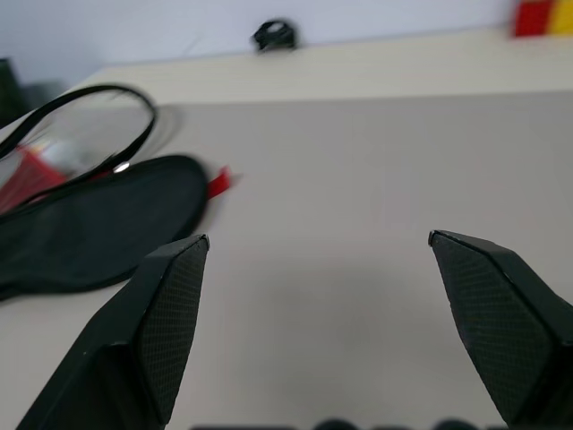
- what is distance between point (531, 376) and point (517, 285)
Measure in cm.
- ~1.6 cm
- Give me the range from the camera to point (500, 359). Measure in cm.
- ~7.2 cm
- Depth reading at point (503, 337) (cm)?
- ~7.0 cm
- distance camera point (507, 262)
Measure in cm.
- ~7.4 cm
